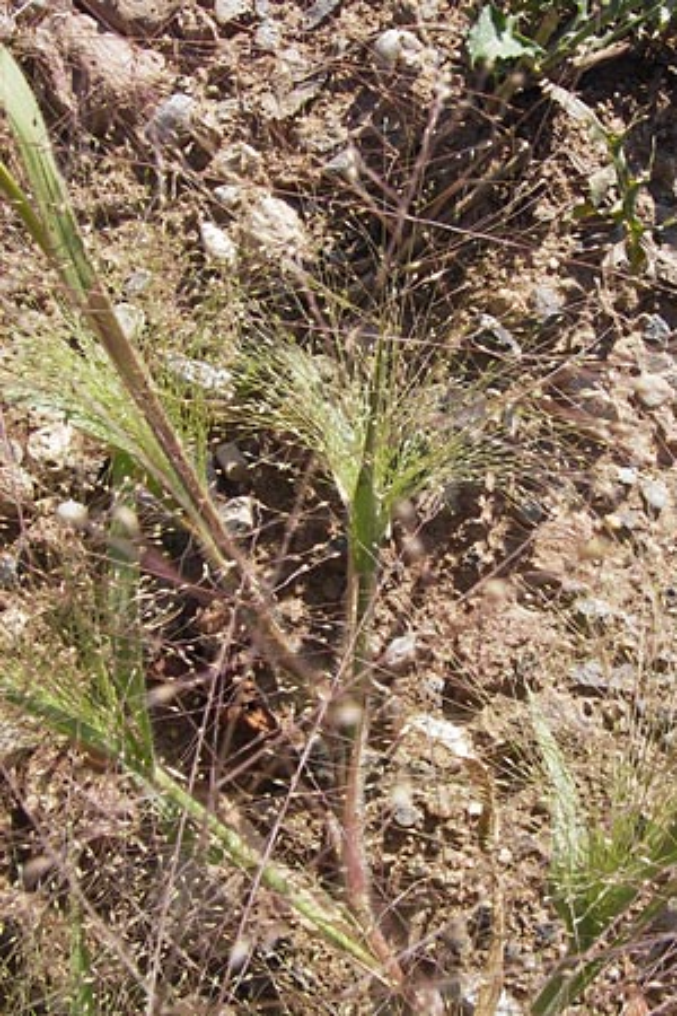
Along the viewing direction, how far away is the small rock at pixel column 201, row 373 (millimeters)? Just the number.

985

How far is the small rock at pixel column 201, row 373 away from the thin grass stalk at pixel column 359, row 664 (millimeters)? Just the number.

143

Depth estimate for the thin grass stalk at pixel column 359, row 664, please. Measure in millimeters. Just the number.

953

